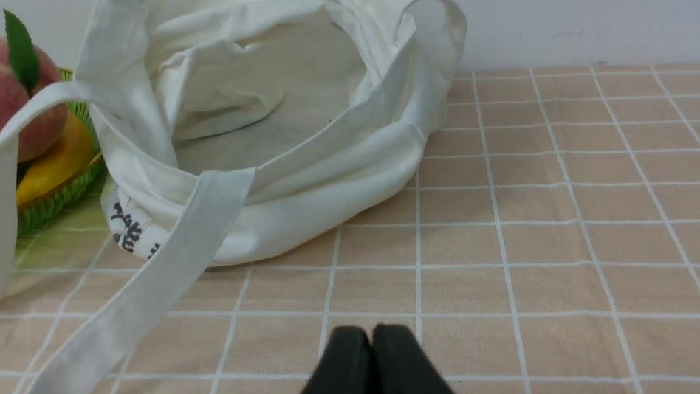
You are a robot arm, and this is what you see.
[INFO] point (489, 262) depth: 0.39 m
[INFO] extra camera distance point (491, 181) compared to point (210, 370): 0.12 m
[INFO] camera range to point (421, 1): 0.43 m
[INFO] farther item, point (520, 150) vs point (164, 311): Point (520, 150)
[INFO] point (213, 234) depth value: 0.33 m
